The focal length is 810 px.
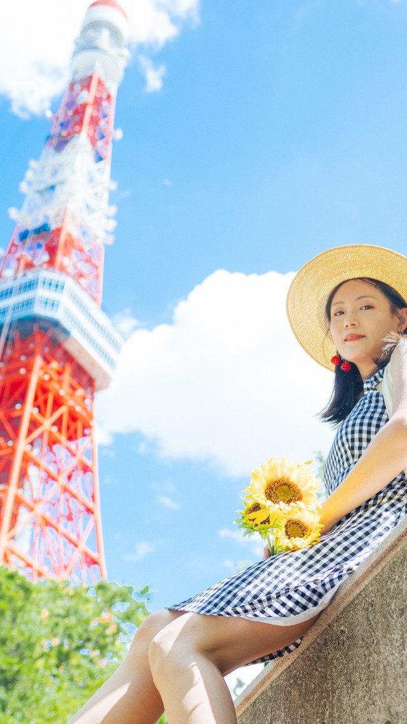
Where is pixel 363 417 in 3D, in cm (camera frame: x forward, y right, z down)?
(199, 39, 14)

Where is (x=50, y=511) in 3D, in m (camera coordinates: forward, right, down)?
(24.28, -4.63, 4.51)

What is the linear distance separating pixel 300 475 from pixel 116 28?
4046 cm

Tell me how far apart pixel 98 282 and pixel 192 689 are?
1225 inches

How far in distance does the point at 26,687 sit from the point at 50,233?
21.5m

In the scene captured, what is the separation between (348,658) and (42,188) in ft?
109

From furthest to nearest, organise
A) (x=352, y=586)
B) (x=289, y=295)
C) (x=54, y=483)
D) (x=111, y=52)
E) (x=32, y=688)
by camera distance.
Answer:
(x=111, y=52)
(x=54, y=483)
(x=32, y=688)
(x=289, y=295)
(x=352, y=586)

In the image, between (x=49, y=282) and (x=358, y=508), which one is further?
(x=49, y=282)

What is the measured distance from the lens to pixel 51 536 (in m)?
23.4

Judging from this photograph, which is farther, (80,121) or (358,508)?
(80,121)

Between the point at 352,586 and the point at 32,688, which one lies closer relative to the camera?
the point at 352,586

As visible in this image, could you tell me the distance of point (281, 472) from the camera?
1.89 metres

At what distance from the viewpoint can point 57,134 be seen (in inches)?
1365

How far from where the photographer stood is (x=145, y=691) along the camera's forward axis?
1.60 m

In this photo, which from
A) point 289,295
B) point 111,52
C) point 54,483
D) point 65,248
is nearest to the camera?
point 289,295

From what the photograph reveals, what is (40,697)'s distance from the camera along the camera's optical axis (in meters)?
13.5

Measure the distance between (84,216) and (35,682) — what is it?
72.0ft

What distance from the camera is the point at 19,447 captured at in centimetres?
2425

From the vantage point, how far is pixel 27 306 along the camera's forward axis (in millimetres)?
28427

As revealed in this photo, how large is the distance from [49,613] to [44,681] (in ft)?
4.54

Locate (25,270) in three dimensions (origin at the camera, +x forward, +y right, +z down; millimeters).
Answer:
(30868, -6795, -3469)

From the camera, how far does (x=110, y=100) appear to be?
36187mm

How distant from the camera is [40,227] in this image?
32476 mm
